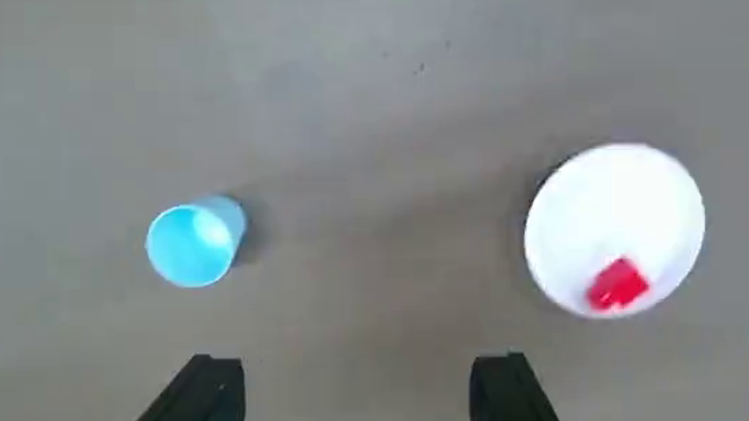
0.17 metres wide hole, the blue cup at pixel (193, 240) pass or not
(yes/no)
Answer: yes
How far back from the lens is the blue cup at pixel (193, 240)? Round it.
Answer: Maybe 52 centimetres.
